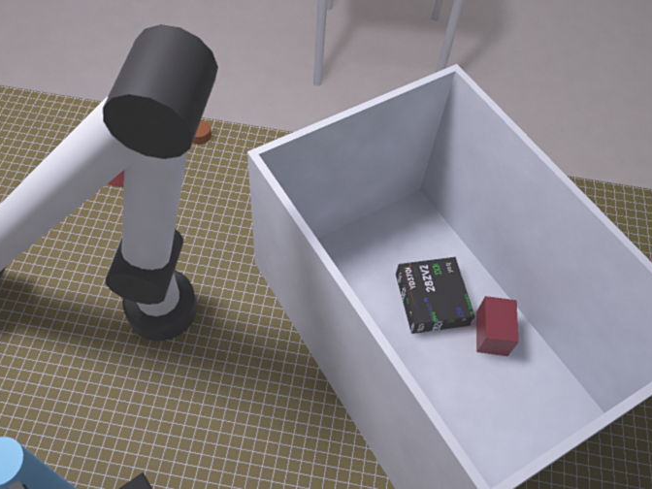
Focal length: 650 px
The box at (434, 295) is how far from the camera in meters?
0.785m
Which is the more distant of the block at (497, 326) and the point at (356, 92)?
The point at (356, 92)
Camera distance of the point at (19, 244) in meters?
0.623m
What's the camera's distance to the point at (373, 102) in meters?
0.687m
Depth estimate for the point at (499, 386), please. Give it in meters.
0.759m
How far is the point at (330, 6) from me, looking through this camera in meters?
2.313m
Tell me the distance from the viewpoint to the point at (345, 424). Give it in meters.
0.727m
Tell me if the point at (516, 227) is beyond 0.34m from the camera. (yes/no)
Yes
